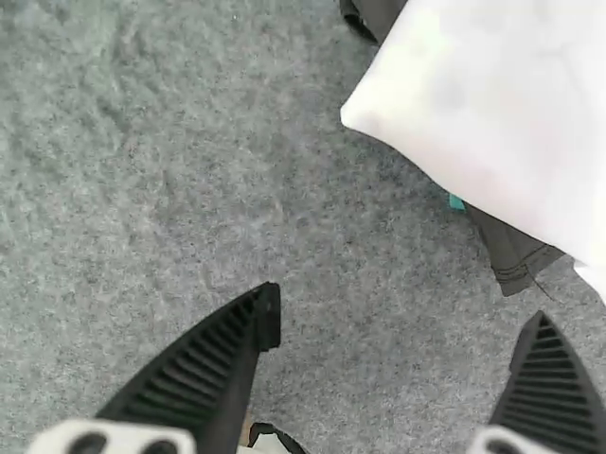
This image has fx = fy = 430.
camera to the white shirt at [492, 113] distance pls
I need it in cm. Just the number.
13.5

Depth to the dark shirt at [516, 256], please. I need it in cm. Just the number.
17.4

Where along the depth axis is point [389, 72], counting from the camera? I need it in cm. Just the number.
13.7

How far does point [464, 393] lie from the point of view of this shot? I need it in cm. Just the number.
24.2

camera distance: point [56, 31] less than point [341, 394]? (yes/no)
yes

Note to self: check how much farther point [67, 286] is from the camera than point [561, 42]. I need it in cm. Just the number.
8.6

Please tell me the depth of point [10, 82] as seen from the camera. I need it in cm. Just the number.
19.0

